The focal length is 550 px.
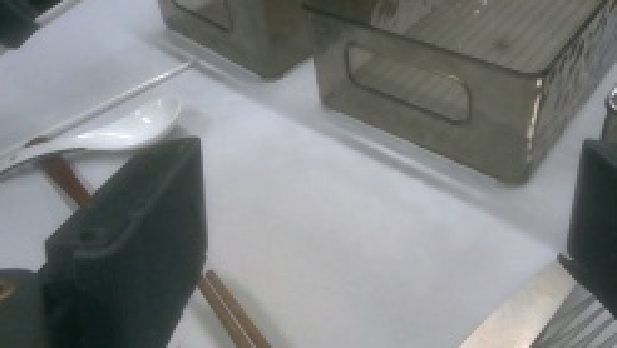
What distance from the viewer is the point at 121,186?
0.081 meters

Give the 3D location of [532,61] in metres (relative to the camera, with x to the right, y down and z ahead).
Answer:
(0.161, -0.081, 0.377)

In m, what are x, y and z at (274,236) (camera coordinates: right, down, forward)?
(-0.018, 0.033, 0.300)

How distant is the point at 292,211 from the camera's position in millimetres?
310

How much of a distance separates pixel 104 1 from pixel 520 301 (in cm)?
47.9

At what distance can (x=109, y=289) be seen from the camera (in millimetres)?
67

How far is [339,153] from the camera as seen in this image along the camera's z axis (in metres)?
0.340

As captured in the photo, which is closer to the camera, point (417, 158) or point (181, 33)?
point (417, 158)

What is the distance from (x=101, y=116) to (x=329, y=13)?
192mm

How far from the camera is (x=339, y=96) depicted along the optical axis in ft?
1.162

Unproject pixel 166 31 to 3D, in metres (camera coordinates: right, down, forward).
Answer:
(-0.124, -0.127, 0.480)

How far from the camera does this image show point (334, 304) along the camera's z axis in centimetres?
26.5

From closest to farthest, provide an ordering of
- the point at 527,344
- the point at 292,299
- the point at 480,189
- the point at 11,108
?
the point at 527,344, the point at 292,299, the point at 480,189, the point at 11,108

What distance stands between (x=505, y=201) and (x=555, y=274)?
2.35 inches

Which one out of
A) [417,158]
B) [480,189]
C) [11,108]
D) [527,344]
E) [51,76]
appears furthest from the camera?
[51,76]

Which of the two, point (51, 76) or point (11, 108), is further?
point (51, 76)

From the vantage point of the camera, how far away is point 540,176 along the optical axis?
0.303 m

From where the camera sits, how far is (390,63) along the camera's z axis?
311 millimetres

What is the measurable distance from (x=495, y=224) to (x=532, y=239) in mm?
20

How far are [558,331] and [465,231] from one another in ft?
0.223

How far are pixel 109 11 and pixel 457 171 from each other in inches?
15.00

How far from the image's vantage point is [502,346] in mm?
227

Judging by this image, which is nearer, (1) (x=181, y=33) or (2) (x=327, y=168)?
(2) (x=327, y=168)
